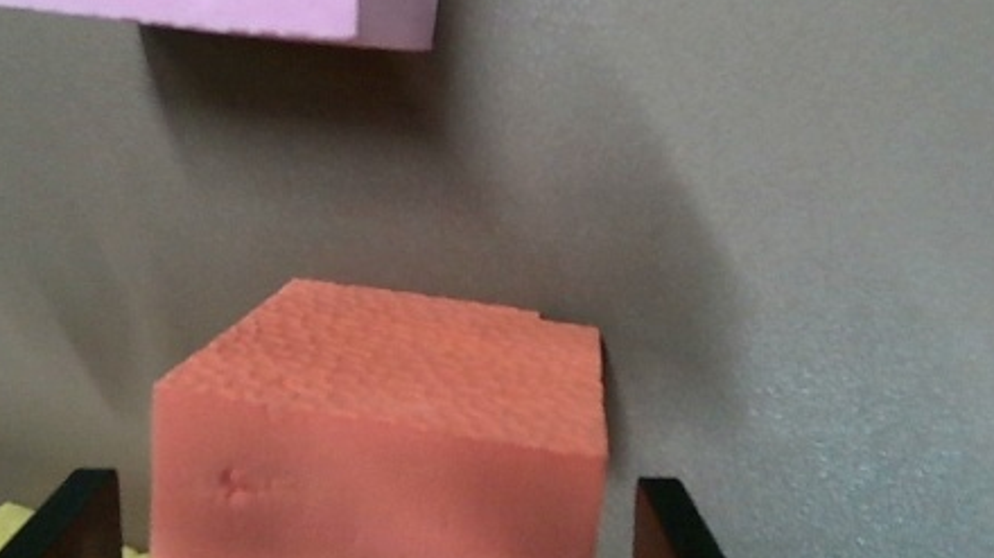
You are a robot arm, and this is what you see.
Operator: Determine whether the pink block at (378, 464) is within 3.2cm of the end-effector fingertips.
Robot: nope
